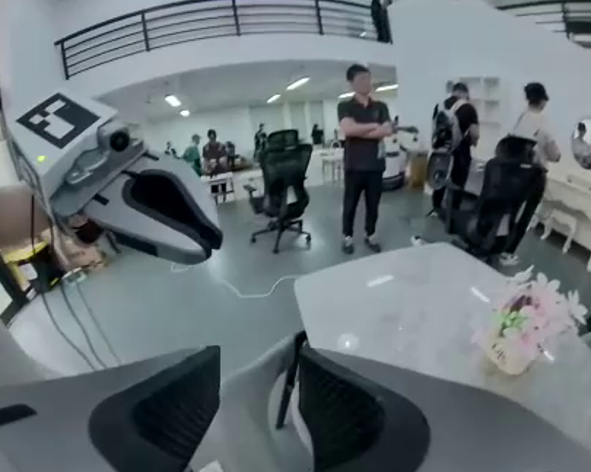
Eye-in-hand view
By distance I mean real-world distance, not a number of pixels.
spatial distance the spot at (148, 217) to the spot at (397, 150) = 412 cm
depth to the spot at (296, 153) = 182 cm
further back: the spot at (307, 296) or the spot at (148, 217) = the spot at (307, 296)
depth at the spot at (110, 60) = 210 cm
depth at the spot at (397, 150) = 353 cm
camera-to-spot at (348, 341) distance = 45 cm
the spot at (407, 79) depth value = 340 cm
